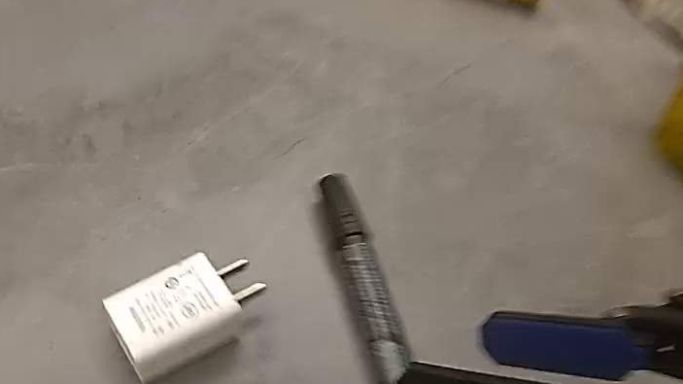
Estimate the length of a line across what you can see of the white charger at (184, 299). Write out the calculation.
Actual size ≈ 3.4 cm
Endpoints: (169, 267), (210, 350)
Apparent size = √((210 − 169)² + (350 − 267)²) = 93 px
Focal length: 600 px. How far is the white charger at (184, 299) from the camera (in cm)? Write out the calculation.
Distance from the camera = focal length × actual size ÷ apparent size = 600 × 3.4 ÷ 93 = 21.9 cm
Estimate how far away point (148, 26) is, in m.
0.342
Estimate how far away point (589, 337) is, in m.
0.156
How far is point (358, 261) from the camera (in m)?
0.241
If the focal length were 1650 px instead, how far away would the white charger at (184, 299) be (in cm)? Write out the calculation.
Distance from the camera = focal length × actual size ÷ apparent size = 1650 × 3.4 ÷ 93 = 60.3 cm
